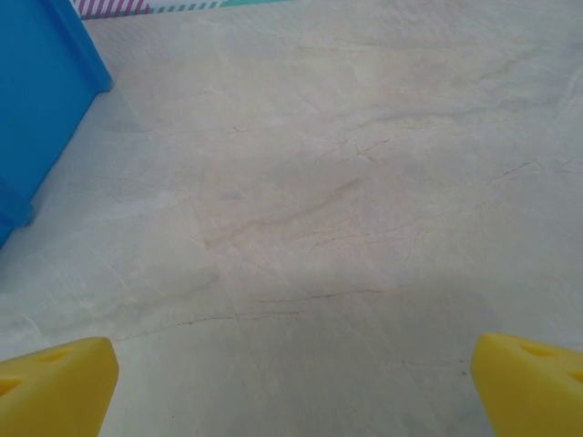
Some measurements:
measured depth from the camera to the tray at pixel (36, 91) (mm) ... 229
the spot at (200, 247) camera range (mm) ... 196
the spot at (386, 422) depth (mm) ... 138
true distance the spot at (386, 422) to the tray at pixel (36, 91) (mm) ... 274
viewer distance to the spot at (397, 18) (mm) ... 315
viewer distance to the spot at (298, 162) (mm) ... 225
